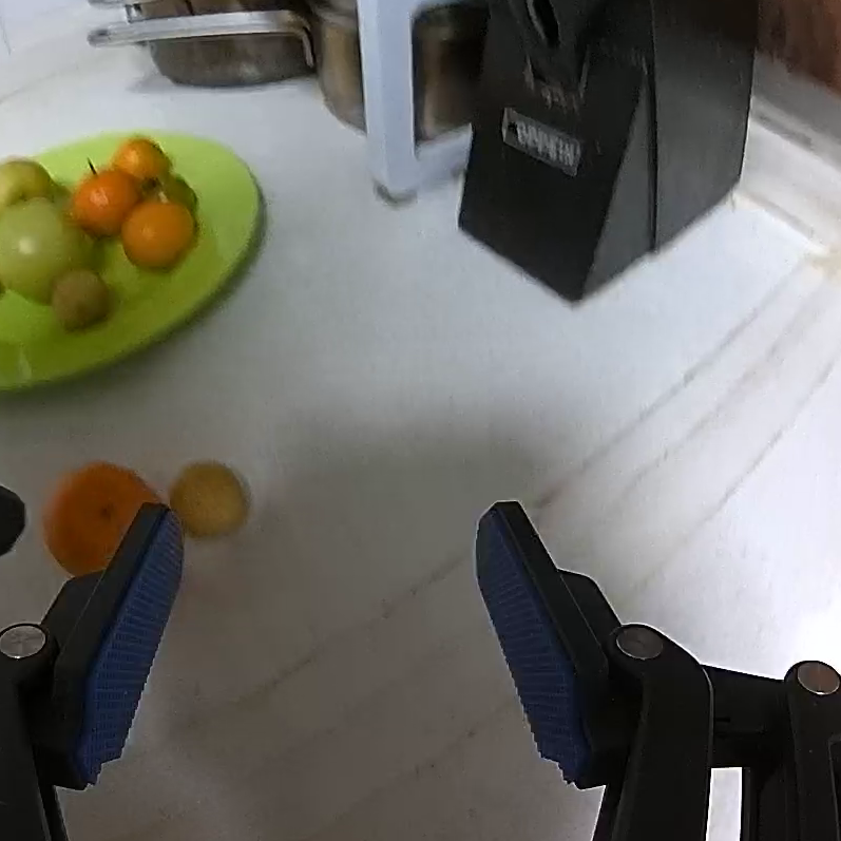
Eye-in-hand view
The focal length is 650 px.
Input: If we keep only the pixel columns to the left of the green fruit at 41,245's center, is the small brownish-yellow round fruit at 211,501's center kept?
Output: no
Input: From the camera's view, would pushing the green fruit at 41,245 on its right side make it slide toward the small brownish-yellow round fruit at 211,501?
Output: no
